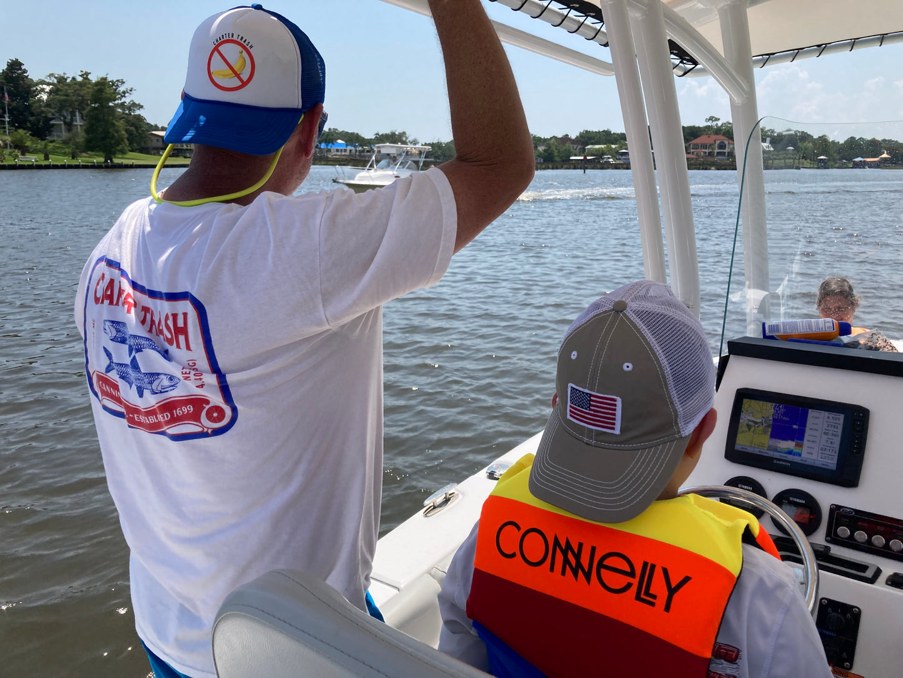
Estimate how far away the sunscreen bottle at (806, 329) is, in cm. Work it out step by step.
Opposite edges: (762, 329), (851, 329)
True size: about 24.3 cm
Size in pixels = 851 - 762 = 89 px
Focal length: about 660 px
Distance from the camera = focal length * true size / size in pixels = 660 * 24.3 / 89 = 180.2 cm
